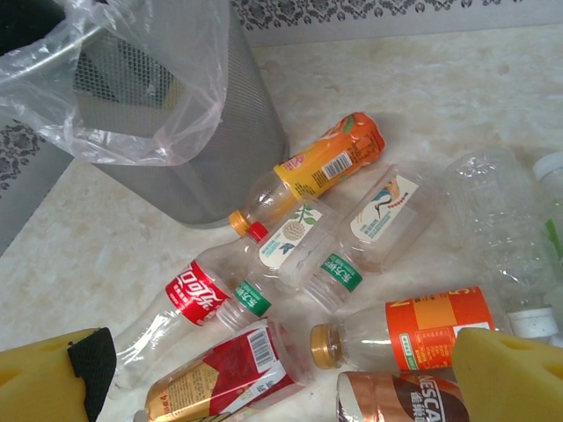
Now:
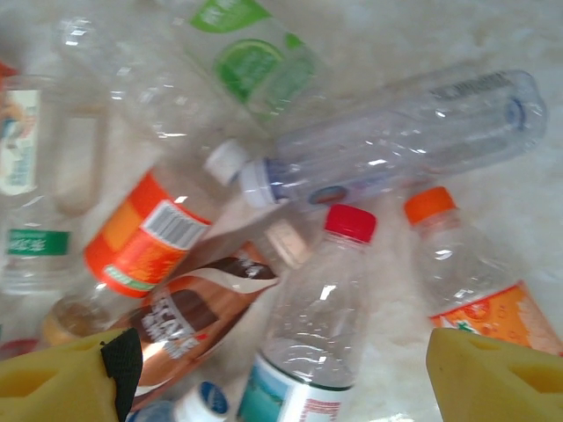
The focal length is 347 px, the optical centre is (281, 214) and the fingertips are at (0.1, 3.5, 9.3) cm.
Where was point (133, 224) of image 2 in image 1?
[447, 321]
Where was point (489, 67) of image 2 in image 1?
out of view
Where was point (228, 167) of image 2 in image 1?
[540, 329]
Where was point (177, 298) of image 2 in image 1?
[444, 399]
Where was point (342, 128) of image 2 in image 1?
out of view
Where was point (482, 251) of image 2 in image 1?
out of view
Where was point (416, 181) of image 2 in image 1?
out of view
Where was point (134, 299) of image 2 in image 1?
[399, 367]
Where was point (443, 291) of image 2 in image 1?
out of view
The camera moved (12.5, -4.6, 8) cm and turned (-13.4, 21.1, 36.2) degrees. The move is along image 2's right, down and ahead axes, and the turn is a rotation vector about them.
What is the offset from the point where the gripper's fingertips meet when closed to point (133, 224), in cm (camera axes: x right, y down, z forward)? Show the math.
Match in image 1: (447, 321)
Lens distortion: small
With the camera's turn undone = (447, 321) rotated by (13.4, -21.1, -36.2) degrees = (317, 167)
Shift in x = 317 - 133 = 184 px
Pixels from centre = 317 - 281 = 36 px
Depth = (focal length * move right - pixels from centre * move ahead) / shift = (347 * 12.5 - 36 * 8) / 184 = (4337.5 - 288) / 184 = 4049.5 / 184 = 22.0 cm
Right of the camera = (x - centre x) * depth / focal length = (133 - 281) * 22.0 / 347 = -9.4 cm
Down from the camera = (y - centre y) * depth / focal length = (224 - 214) * 22.0 / 347 = 0.6 cm
Offset = (right, down, depth) - fingertips = (-9.4, 0.6, 22.0) - (0.1, 3.5, 9.3) = (-9.5, -2.9, 12.7) cm
Is that point where the fingertips would close? no
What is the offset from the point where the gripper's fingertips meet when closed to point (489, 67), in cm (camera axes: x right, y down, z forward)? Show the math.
Match in image 1: out of view, so can't triangulate
Depth ~ 24.3 cm
Right of the camera ~ 14.8 cm
Down from the camera ~ -10.5 cm
Offset = (right, down, depth) - fingertips = (14.8, -10.5, 24.3) - (0.1, 3.5, 9.3) = (14.7, -14.0, 15.0) cm
Is that point where the fingertips would close? no
